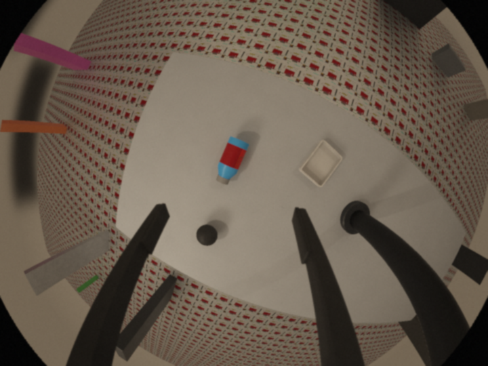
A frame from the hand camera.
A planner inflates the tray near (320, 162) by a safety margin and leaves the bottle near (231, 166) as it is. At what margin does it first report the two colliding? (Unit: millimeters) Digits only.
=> 127
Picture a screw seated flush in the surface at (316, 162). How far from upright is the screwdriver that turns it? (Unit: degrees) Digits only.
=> 0
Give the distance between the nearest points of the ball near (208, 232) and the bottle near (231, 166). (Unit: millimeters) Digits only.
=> 113
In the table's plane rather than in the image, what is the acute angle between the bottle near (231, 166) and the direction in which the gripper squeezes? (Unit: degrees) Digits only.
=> 67
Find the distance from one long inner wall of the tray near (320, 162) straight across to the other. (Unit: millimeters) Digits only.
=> 62
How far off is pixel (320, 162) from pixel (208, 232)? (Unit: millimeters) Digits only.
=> 316
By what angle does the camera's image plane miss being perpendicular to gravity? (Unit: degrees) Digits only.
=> 10
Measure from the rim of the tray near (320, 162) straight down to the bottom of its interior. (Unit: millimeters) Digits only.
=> 18
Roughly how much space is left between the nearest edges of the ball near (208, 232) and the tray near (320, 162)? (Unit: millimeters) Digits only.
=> 248
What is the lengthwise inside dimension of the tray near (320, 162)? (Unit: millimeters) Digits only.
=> 86
